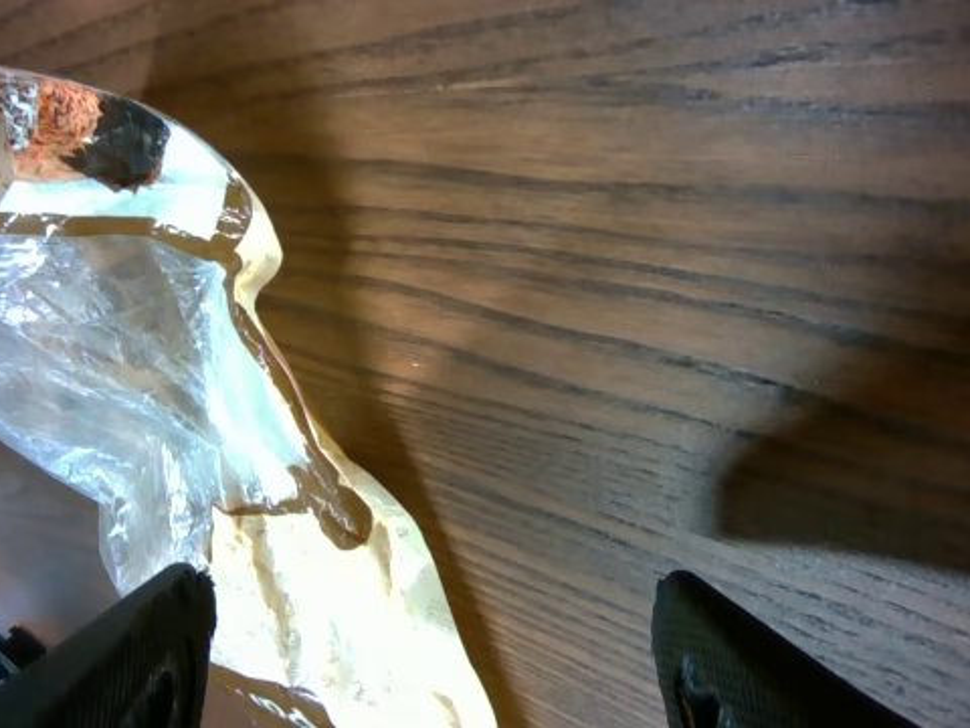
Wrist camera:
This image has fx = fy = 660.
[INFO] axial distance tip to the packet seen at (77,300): 43 millimeters
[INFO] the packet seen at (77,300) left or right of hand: left
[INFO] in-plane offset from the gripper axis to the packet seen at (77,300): 69 millimeters left, 31 millimeters up
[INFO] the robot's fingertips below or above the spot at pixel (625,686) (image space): above
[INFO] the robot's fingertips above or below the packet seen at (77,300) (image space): below
